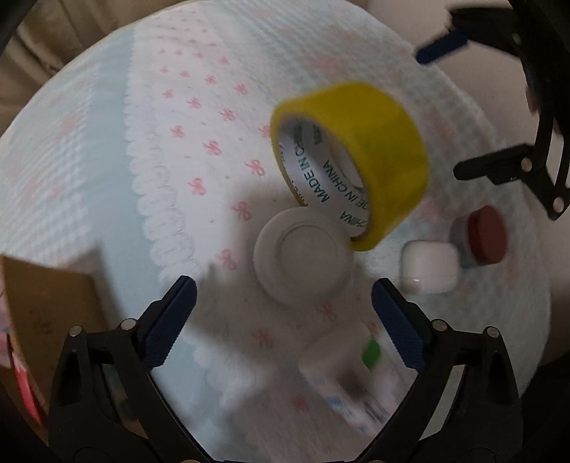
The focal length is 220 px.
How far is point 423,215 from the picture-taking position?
153 mm

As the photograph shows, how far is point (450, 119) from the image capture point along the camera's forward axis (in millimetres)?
198

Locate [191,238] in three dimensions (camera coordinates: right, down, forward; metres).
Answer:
(-0.064, 0.011, 0.140)

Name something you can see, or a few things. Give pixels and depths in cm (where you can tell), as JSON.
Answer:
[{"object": "cloth-covered round table", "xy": [107, 125]}, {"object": "yellow tape roll", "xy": [351, 160]}, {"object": "white earbud case", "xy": [429, 267], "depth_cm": 13.2}, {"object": "red-capped jar", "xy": [486, 237]}, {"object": "round lid", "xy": [303, 255]}, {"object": "brown cardboard box", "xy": [46, 313]}]

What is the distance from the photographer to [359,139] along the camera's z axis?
0.245 feet

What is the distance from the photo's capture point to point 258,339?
0.398 ft

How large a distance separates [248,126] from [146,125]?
10.7 centimetres

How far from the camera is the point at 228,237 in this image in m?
0.142

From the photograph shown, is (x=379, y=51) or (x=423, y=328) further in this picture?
(x=379, y=51)

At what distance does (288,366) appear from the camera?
0.382ft

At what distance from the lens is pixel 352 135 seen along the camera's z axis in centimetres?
7.4

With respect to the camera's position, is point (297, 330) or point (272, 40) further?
point (272, 40)

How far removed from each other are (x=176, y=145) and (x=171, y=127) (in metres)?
0.025

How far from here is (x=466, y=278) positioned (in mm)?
135

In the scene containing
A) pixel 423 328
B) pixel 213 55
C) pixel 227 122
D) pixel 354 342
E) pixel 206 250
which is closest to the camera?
pixel 423 328

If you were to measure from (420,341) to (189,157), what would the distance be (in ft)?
0.616

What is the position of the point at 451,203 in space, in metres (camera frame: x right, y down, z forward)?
(0.154, -0.017, 0.158)

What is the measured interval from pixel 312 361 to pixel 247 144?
0.164 meters
